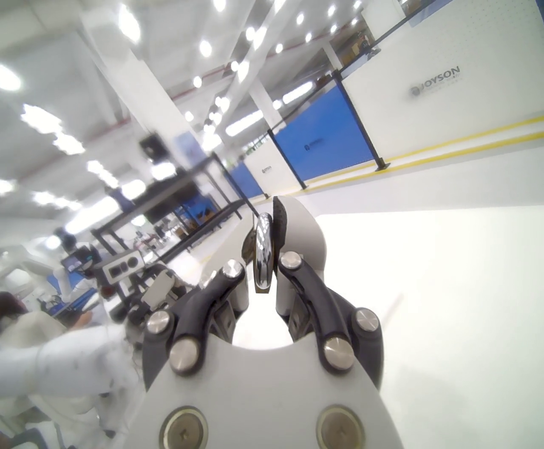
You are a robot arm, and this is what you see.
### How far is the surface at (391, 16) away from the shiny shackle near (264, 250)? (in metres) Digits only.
6.66

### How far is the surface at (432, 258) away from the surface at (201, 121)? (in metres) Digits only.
5.40

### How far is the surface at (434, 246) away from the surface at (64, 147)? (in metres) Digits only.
4.56

